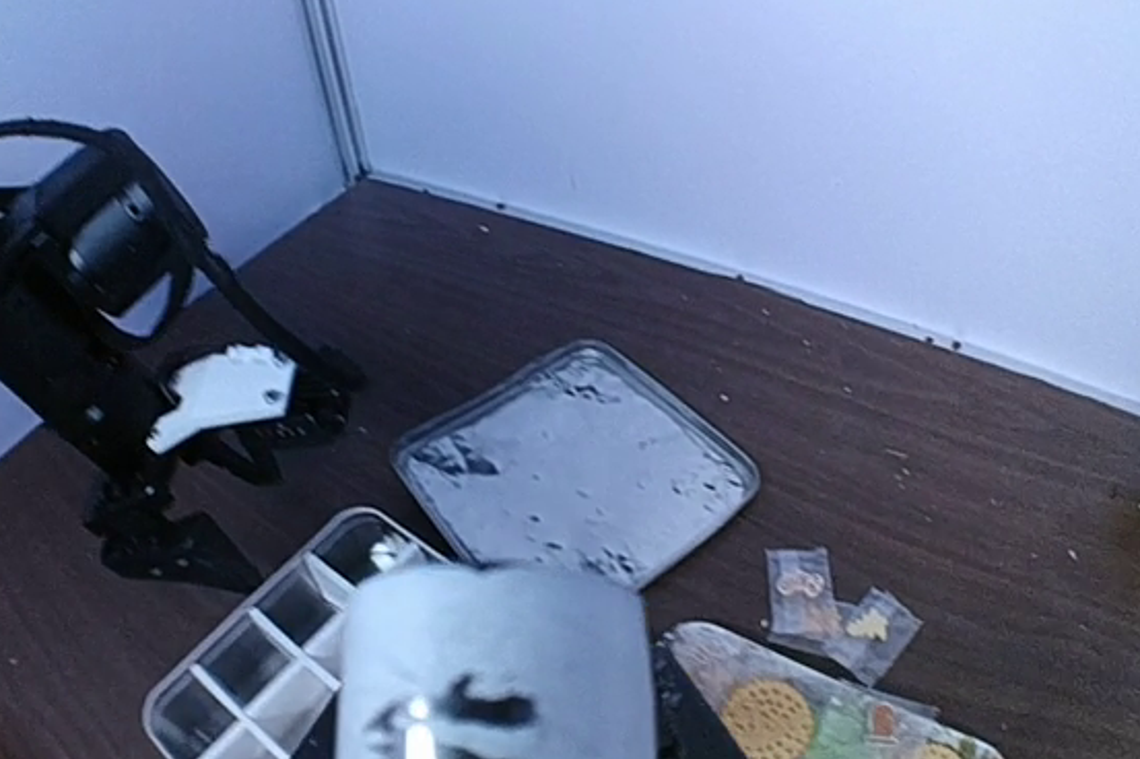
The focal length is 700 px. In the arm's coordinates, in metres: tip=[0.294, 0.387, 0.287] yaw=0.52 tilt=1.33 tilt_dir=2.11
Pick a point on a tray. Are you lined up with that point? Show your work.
Tray: pixel (582, 469)
Spot straight below the gripper: (518, 678)
Offset right in the picture ≈ 0.016 m
Offset up in the picture ≈ 0.256 m
Picture right, in the arm's axes = (cos(yaw), sin(yaw)) = (cos(0.52), sin(0.52)) = (0.868, 0.497)
Picture up, in the arm's axes = (-sin(yaw), cos(yaw)) = (-0.497, 0.868)
Move = offset right * picture right + offset up * picture up = 0.016 * (0.868, 0.497) + 0.256 * (-0.497, 0.868) = (-0.113, 0.230) m
New position = tip + move = (0.294, 0.387) + (-0.113, 0.230) = (0.181, 0.617) m
Length of the move = sqrt((-0.113)^2 + 0.230^2) = 0.256 m
Lined up (within 0.02 m)? 0.256 >= 0.02, so no
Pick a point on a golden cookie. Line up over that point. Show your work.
Golden cookie: pixel (769, 716)
Spot straight below the gripper: (518, 678)
Offset right in the picture ≈ 0.100 m
Offset up in the picture ≈ 0.068 m (as if seen from straight overhead; perspective puts the point's pixel below the landing spot)
Picture right, in the arm's axes = (cos(yaw), sin(yaw)) = (cos(0.52), sin(0.52)) = (0.868, 0.497)
Picture up, in the arm's axes = (-sin(yaw), cos(yaw)) = (-0.497, 0.868)
Move = offset right * picture right + offset up * picture up = 0.100 * (0.868, 0.497) + 0.068 * (-0.497, 0.868) = (0.053, 0.109) m
New position = tip + move = (0.294, 0.387) + (0.053, 0.109) = (0.347, 0.496) m
Length of the move = sqrt(0.053^2 + 0.109^2) = 0.121 m
Lined up to begin with (within 0.02 m)? 0.121 >= 0.02, so no
